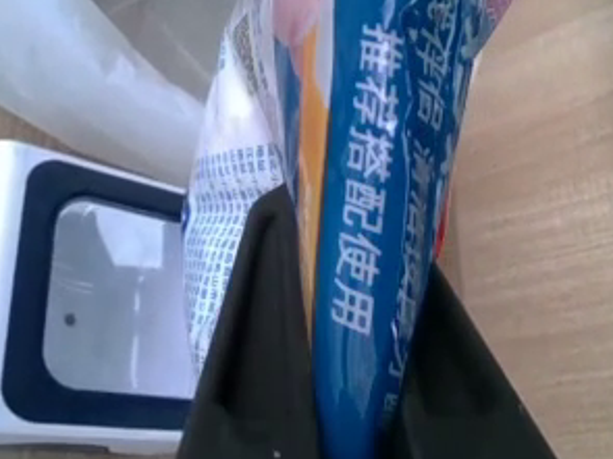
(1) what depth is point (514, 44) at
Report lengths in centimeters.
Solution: Roughly 43.5 centimeters from the viewpoint.
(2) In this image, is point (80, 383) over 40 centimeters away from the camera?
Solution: No
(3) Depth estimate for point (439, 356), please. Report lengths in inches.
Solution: I'd say 3.4 inches.
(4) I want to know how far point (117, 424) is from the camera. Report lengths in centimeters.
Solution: Depth: 22.7 centimeters.
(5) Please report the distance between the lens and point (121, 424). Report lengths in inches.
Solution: 9.0 inches.
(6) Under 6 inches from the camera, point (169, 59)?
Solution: No
